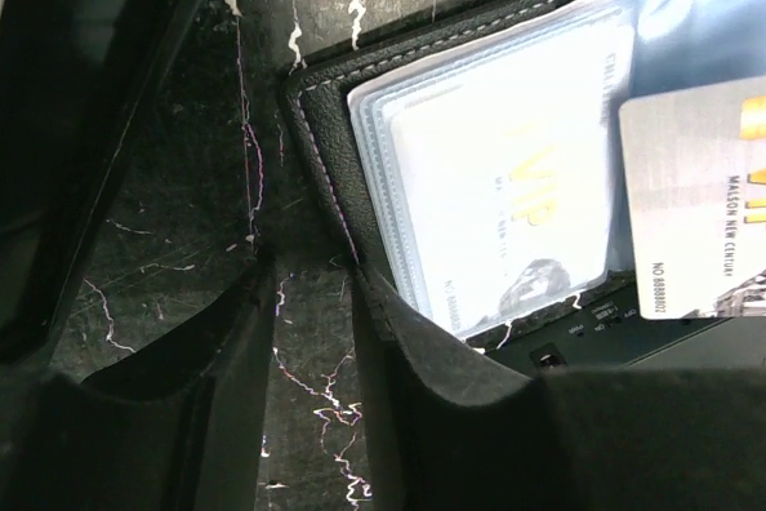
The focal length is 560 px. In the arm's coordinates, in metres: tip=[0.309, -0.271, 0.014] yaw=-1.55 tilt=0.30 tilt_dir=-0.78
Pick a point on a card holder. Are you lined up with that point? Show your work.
Card holder: at (315, 92)
Going straight down, the gripper lands at: (307, 265)
Error right in the image ≈ 0.001 m
Error up in the image ≈ 0.054 m
Image right, in the arm's axes = (cos(yaw), sin(yaw)) = (cos(-1.55), sin(-1.55)) = (0.021, -1.000)
Image up, in the arm's axes = (-sin(yaw), cos(yaw)) = (1.000, 0.021)
Move = error right × image right + error up × image up = 0.001 × (0.021, -1.000) + 0.054 × (1.000, 0.021) = (0.054, 0.000) m
New position = tip + move = (0.309, -0.271) + (0.054, 0.000) = (0.363, -0.271) m
Length of the move = √(0.054² + 0.000²) = 0.054 m
Lined up (within 0.02 m)? 0.054 ≥ 0.02, so no
